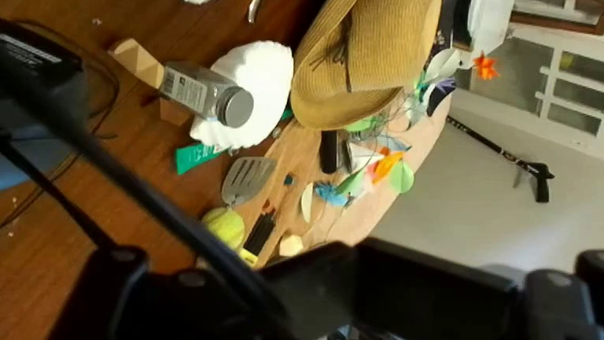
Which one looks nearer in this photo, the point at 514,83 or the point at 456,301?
the point at 456,301

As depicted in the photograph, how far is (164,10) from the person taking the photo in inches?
23.73

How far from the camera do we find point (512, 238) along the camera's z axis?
7.126 feet

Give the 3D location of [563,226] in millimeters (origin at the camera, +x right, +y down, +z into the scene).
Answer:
(917, 202, 2178)

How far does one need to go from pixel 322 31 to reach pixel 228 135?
0.603 ft

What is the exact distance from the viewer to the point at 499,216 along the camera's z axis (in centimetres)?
223.9

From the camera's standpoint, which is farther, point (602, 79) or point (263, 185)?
point (602, 79)

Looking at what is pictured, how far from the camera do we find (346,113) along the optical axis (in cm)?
88.0

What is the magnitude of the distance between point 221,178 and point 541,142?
6.448 ft

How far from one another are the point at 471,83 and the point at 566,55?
17.30 inches

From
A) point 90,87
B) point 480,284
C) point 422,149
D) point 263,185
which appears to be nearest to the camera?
point 480,284

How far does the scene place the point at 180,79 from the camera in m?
0.613

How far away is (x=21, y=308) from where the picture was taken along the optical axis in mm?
610

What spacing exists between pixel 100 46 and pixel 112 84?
1.69 inches

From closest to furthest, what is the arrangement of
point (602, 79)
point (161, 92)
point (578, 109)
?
point (161, 92), point (602, 79), point (578, 109)

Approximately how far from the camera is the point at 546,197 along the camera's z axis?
2.254 metres

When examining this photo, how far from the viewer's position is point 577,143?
238.5cm

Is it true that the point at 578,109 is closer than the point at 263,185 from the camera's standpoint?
No

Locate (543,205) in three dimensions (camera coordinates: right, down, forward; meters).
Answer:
(0.878, 0.131, 2.249)

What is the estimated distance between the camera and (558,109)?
7.705ft

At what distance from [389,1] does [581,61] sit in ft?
5.396

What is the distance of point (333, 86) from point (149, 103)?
0.927ft

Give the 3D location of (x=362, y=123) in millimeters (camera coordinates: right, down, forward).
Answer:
(93, -74, 937)
